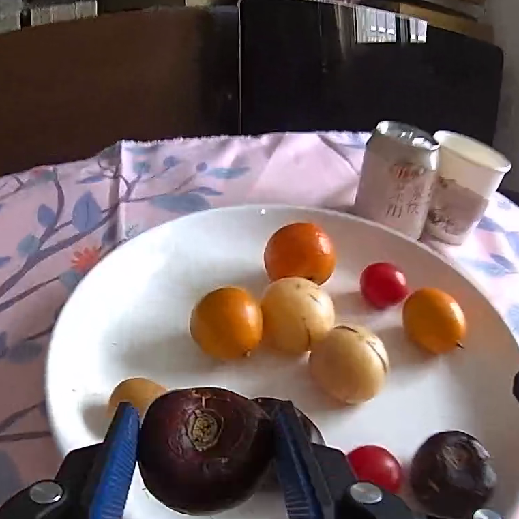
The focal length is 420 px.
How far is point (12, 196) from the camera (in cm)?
35.6
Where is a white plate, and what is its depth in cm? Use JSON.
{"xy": [121, 324], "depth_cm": 22.9}
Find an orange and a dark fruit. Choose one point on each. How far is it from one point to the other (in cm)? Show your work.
Orange: at (299, 251), depth ≈ 23.8 cm
Dark fruit: at (204, 441), depth ≈ 11.4 cm
Offset in the image plane ≈ 9.0 cm
Depth offset = 23.8 - 11.4 = 12.4 cm
Straight-line distance = √(offset in the image plane² + depth offset²) = √(9.0² + 12.4²) = 15.3 cm
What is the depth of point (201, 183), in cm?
37.8
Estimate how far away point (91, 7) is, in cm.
78.2
